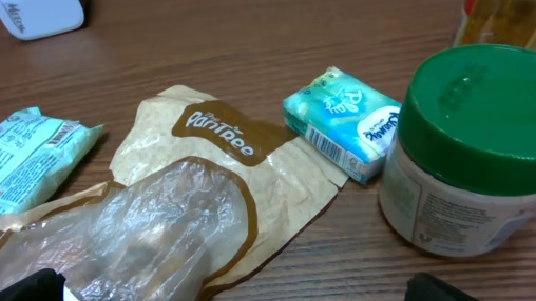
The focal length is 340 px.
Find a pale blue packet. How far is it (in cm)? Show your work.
Position in the image: (338, 112)
Edge pixels: (320, 150), (371, 87)
Size in pixels = sqrt((371 - 320)**2 + (150 - 87)**2) = 81 px
Actual size ~ 5.4 cm
Depth = focal length * actual size / size in pixels = 340 * 5.4 / 81 = 22.7 cm
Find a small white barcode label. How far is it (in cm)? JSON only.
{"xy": [322, 142], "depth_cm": 21.5}
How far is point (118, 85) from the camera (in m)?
0.315
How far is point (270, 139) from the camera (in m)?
0.217
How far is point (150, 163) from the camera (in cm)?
21.0
